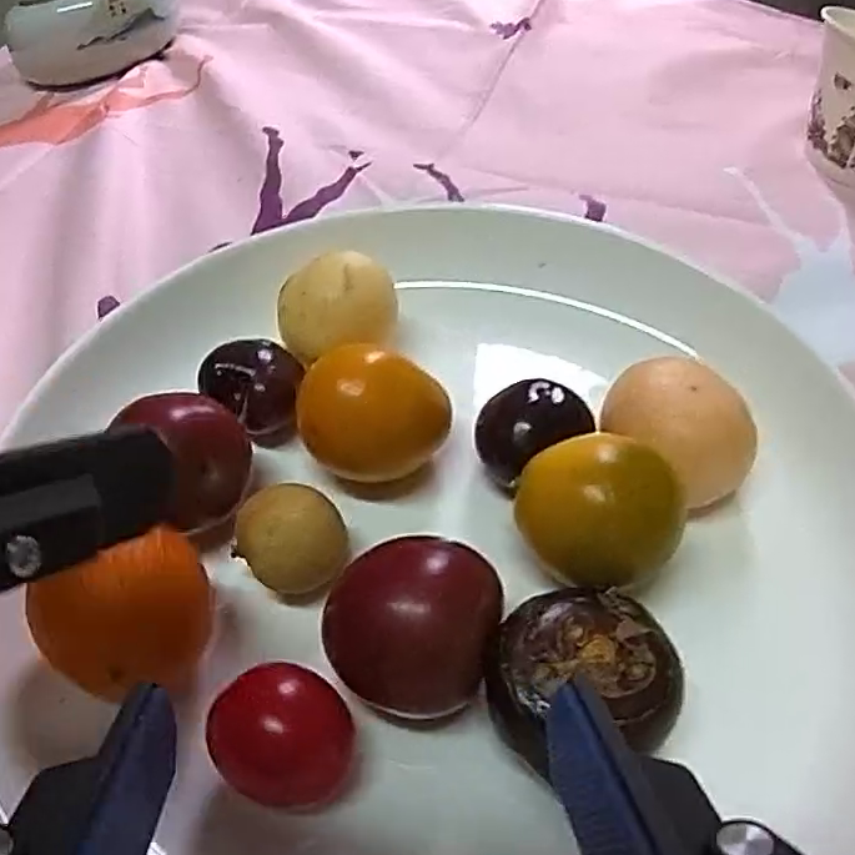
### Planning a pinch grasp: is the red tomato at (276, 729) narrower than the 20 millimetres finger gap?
No

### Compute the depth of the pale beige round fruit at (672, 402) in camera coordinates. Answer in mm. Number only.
193

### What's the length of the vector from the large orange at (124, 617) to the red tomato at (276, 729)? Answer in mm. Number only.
41

